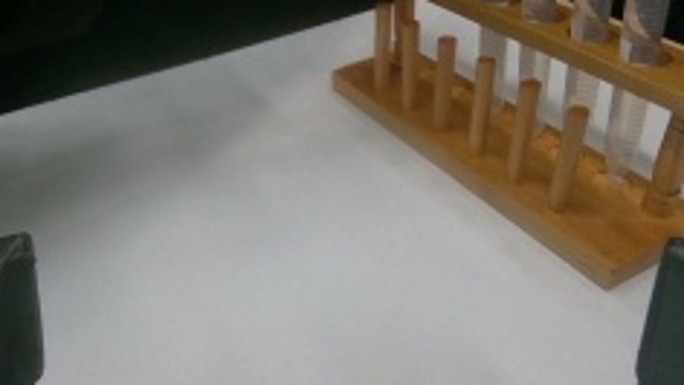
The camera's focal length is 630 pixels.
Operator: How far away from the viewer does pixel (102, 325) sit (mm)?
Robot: It's about 290 millimeters away.
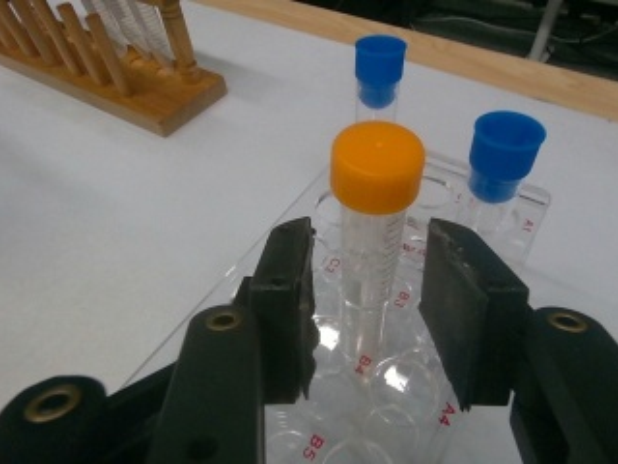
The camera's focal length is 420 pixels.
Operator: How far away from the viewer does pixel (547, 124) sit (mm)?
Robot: It's about 285 millimeters away.
